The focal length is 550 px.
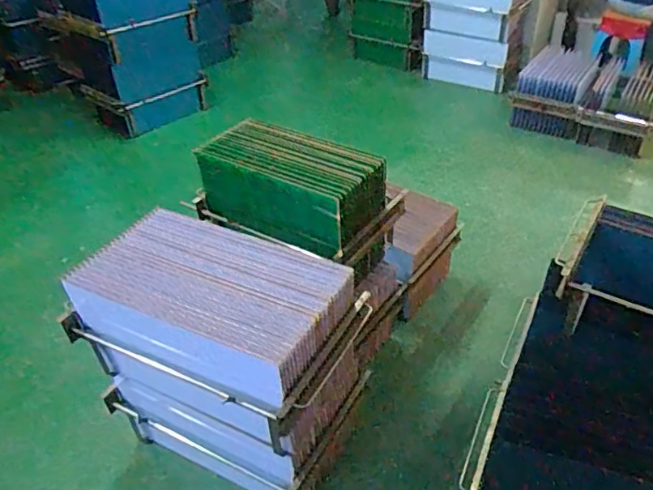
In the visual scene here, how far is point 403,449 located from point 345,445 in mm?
195

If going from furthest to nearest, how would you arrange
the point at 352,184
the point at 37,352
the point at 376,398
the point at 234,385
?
1. the point at 37,352
2. the point at 376,398
3. the point at 352,184
4. the point at 234,385

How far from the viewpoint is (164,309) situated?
52.73 inches

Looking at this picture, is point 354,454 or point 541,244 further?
point 541,244

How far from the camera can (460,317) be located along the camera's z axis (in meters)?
2.19

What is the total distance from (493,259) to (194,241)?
1.65 m

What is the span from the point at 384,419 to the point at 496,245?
3.921 feet

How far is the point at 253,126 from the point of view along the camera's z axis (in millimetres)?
1951

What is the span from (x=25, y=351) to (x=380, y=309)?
1372mm

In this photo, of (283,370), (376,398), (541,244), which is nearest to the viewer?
(283,370)

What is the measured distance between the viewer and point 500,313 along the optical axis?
235.8 centimetres

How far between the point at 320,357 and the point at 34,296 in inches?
66.71

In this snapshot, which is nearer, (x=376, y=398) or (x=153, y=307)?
(x=153, y=307)

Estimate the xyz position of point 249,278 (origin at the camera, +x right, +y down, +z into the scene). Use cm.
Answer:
(-18.8, 8.3, 139.1)

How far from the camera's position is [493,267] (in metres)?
2.62

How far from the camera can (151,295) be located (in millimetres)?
1367

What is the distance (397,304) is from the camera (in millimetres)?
2074

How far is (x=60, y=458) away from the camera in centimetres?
187.6

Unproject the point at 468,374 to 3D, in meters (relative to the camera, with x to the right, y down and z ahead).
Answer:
(0.550, 0.502, 2.071)

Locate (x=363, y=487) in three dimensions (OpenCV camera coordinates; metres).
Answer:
(0.116, 0.757, 1.694)

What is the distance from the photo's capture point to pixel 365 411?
1.98 meters

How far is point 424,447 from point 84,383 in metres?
1.26

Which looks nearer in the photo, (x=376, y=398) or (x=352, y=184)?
(x=352, y=184)
